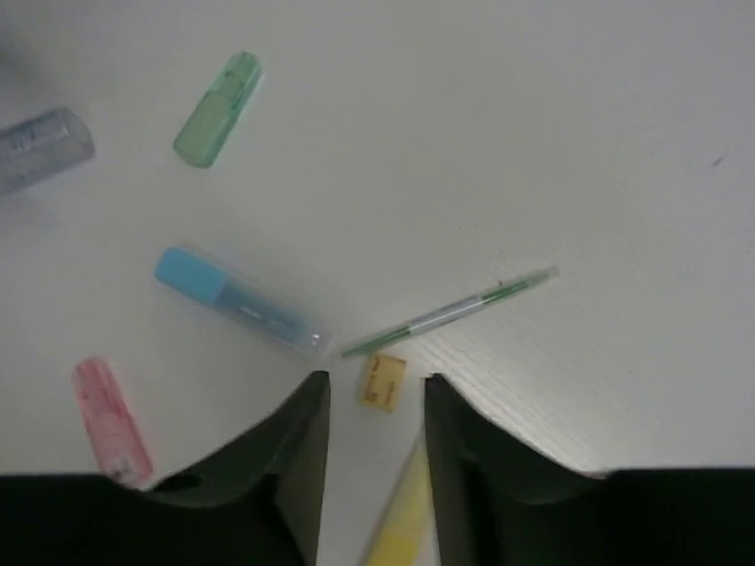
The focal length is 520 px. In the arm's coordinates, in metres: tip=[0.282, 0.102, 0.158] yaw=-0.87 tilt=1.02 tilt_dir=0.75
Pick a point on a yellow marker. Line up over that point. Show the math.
Yellow marker: at (396, 548)
Spot straight below the gripper: (397, 390)
Error right in the picture ≈ -0.002 m
Error up in the picture ≈ -0.089 m
Picture right, in the arm's axes = (cos(yaw), sin(yaw)) = (cos(-0.87), sin(-0.87)) = (0.645, -0.764)
Picture up, in the arm's axes = (-sin(yaw), cos(yaw)) = (0.764, 0.645)
Move = error right × picture right + error up × picture up = -0.002 × (0.645, -0.764) + (-0.089) × (0.764, 0.645) = (-0.069, -0.056) m
Target = tip + move = (0.282, 0.102) + (-0.069, -0.056) = (0.213, 0.046) m
Distance to move = √((-0.069)² + (-0.056)²) = 0.089 m
Lined up already (within 0.02 m)? 0.089 ≥ 0.02, so no
